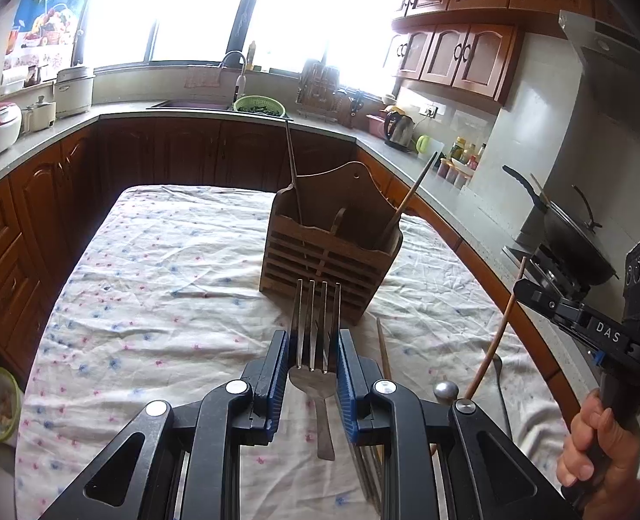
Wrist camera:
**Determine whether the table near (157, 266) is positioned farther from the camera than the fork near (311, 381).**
yes

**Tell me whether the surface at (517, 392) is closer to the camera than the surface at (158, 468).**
no

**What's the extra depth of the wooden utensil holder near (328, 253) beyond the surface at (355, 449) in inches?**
3.4

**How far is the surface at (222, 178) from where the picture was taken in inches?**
52.4

